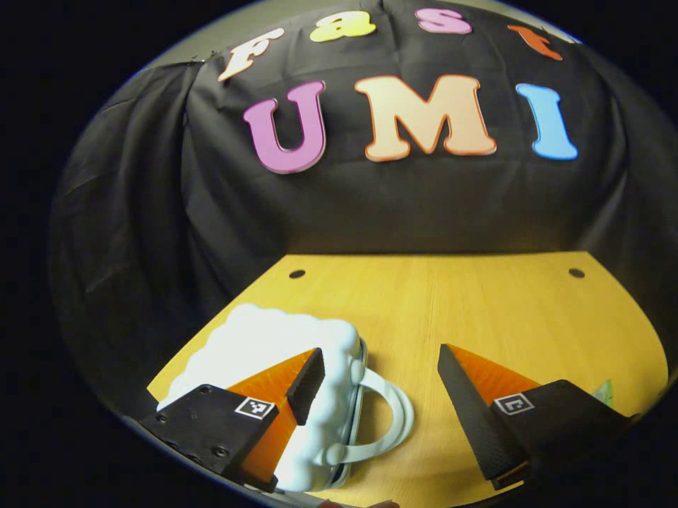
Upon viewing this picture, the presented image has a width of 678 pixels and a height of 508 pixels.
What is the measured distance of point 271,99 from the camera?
0.527 metres

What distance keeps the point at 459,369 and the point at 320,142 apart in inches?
25.37

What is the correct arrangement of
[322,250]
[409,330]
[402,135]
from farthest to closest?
1. [322,250]
2. [402,135]
3. [409,330]

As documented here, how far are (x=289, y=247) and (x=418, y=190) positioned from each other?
1.670 ft

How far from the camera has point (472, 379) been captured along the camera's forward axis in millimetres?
84

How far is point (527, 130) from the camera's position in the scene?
35.3 centimetres

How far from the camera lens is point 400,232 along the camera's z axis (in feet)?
2.146

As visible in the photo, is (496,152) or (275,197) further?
(275,197)

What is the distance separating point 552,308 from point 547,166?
446 millimetres

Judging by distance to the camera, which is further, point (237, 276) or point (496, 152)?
point (237, 276)

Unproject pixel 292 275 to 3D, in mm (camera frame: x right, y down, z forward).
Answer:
(-152, 77, 709)

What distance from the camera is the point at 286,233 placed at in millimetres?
796

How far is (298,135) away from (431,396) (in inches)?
29.79

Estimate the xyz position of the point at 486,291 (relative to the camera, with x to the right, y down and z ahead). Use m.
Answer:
(0.341, 0.100, 0.441)

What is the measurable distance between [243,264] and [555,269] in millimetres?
1138

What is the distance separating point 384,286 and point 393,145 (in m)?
0.418

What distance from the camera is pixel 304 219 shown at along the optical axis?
738 millimetres

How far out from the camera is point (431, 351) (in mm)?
337

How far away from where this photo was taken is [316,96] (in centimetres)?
48.7

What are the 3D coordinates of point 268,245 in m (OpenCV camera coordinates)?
(-0.278, -0.036, 0.860)

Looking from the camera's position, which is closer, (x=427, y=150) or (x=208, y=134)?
(x=427, y=150)

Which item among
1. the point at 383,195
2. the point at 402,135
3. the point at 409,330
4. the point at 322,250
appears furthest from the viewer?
the point at 322,250

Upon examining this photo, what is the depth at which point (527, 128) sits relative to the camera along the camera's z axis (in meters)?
0.350
